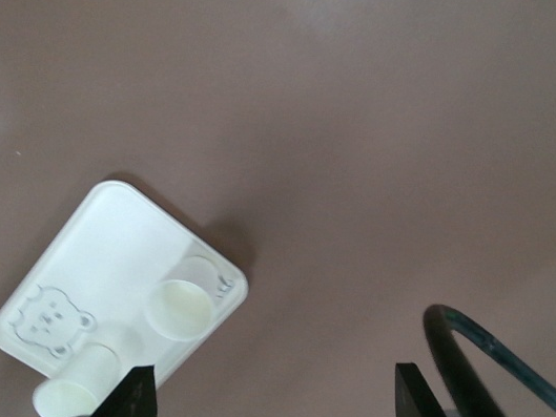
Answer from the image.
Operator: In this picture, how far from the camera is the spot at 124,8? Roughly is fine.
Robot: 42 cm
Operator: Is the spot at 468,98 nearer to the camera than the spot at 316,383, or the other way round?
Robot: The spot at 468,98
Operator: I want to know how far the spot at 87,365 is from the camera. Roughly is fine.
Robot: 51 cm
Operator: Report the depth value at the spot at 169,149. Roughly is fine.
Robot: 47 cm
